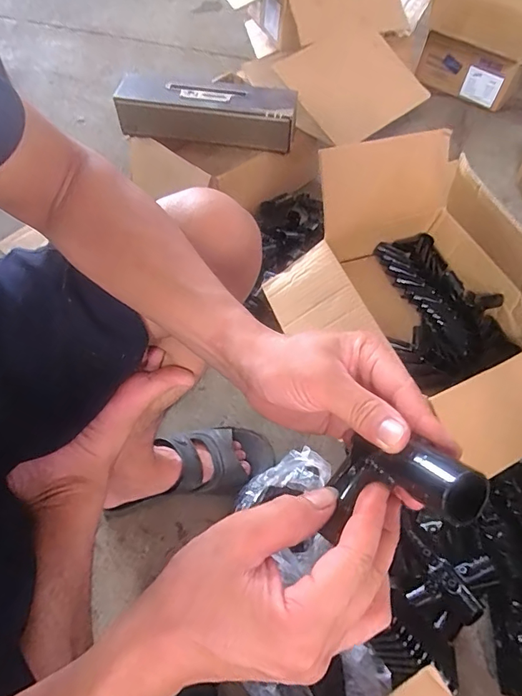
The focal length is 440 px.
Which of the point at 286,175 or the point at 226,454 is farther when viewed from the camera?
the point at 286,175

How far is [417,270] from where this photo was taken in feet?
2.705

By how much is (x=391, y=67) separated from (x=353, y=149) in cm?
52.6

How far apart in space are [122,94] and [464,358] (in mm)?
917

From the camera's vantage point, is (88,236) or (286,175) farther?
(286,175)

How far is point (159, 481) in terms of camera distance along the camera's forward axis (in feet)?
2.158

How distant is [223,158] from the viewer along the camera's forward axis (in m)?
1.014

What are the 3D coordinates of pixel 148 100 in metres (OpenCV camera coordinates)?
(-0.248, -0.546, 0.979)

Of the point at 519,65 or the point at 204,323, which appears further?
the point at 519,65

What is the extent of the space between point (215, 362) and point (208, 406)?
0.477 meters

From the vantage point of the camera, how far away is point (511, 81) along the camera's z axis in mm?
1216

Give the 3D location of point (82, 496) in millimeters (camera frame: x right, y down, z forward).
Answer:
(-197, 164, 489)

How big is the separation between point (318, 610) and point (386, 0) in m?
1.371

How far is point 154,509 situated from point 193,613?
20.63 inches

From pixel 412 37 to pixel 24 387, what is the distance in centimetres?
150.2

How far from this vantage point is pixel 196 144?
1.003 meters

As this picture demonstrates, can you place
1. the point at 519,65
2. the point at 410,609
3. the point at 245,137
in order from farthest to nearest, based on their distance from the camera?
the point at 519,65 > the point at 245,137 > the point at 410,609

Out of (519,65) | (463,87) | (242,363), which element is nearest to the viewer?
(242,363)

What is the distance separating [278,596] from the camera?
215mm

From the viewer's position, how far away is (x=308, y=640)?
0.661ft

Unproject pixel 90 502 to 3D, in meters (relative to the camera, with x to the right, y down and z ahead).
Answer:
(-0.188, 0.170, 0.488)

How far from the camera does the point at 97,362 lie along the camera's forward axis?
1.493 feet

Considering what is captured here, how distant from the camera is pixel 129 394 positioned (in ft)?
1.655
